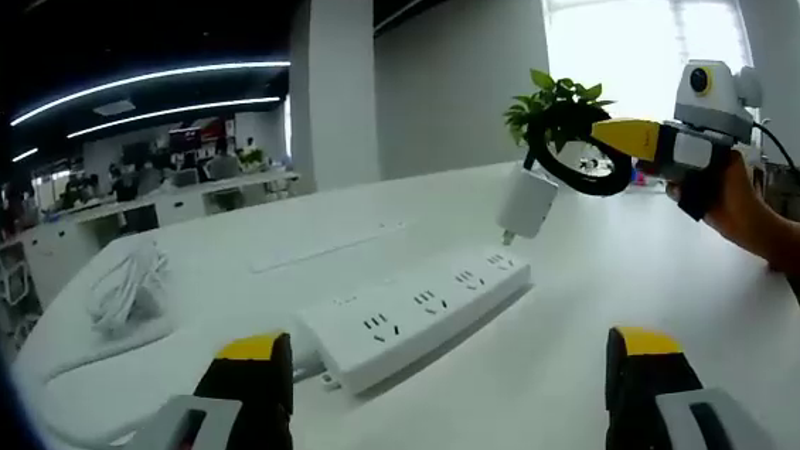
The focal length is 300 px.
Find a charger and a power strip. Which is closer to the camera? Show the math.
Charger: pixel (528, 207), depth ≈ 21.3 cm
Power strip: pixel (414, 319), depth ≈ 19.2 cm
Compare the depths: 19.2 < 21.3
Answer: power strip
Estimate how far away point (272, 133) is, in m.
4.922
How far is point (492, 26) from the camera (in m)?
2.440
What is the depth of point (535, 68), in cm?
226.2
